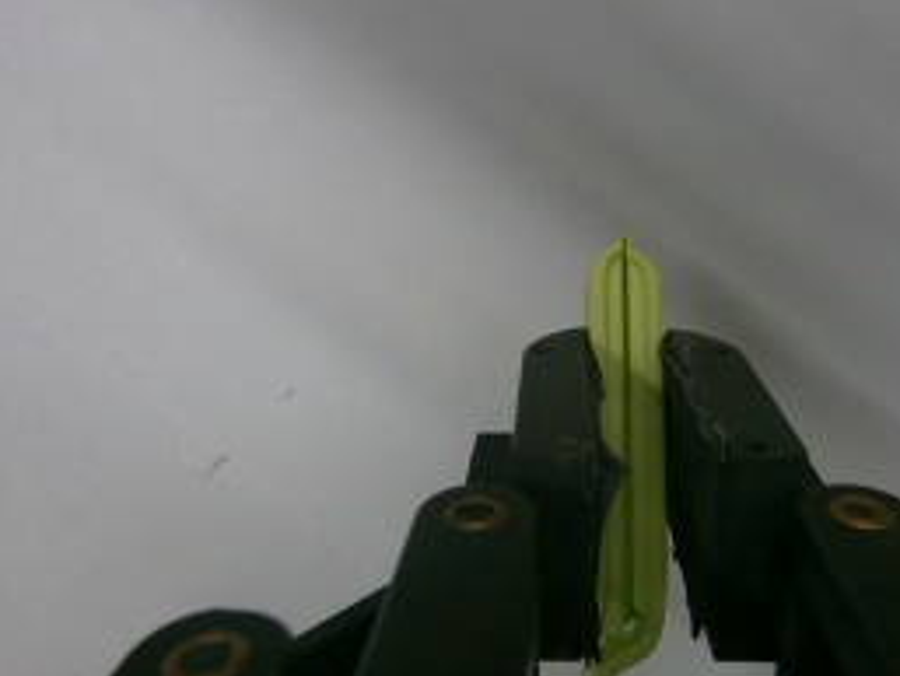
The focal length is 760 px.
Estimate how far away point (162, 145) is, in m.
0.15
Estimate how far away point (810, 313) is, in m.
0.15
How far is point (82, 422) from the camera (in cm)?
15.0
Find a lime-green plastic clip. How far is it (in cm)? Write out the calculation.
Pixel: (621, 274)
Edge pixels: (620, 671), (634, 255)
Apparent size = sqrt((634 - 620)^2 + (671 - 255)^2) = 416 px
Real size: about 4.6 cm
Depth = focal length * real size / apparent size = 760 * 4.6 / 416 = 8.4 cm
